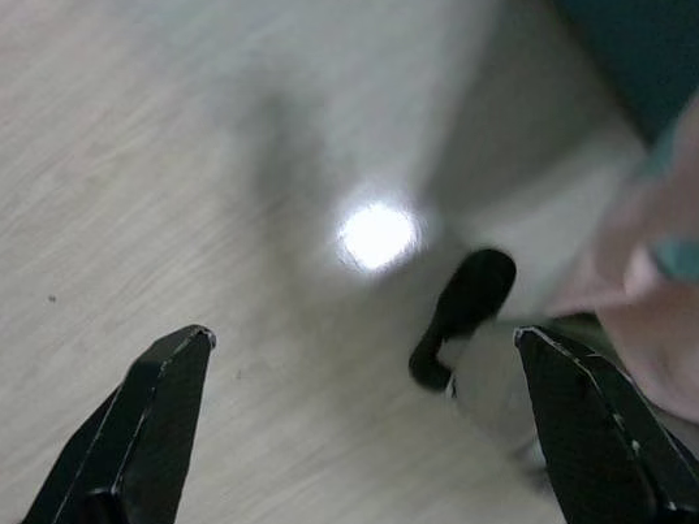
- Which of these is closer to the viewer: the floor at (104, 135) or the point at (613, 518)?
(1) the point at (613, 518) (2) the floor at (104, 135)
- (1)
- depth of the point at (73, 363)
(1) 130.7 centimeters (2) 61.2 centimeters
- (2)
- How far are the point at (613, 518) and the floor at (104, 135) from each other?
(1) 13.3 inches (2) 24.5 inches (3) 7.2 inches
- (2)
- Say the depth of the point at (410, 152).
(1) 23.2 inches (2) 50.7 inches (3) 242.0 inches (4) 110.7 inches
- (1)
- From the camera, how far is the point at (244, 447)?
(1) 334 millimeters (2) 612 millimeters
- (2)
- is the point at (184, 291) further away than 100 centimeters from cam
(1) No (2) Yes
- (1)
